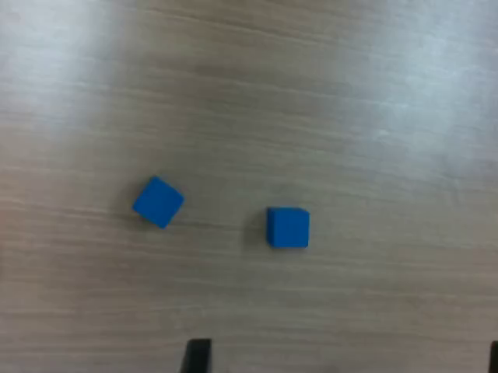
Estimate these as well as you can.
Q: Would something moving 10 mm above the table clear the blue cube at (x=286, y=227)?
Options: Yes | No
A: No
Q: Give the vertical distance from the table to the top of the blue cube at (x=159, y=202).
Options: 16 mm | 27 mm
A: 27 mm
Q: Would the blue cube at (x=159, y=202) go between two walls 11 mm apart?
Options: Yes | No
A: No
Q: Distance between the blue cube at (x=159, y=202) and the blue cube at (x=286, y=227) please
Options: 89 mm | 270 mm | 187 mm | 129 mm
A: 89 mm
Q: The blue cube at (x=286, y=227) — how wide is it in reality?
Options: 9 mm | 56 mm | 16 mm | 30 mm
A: 30 mm
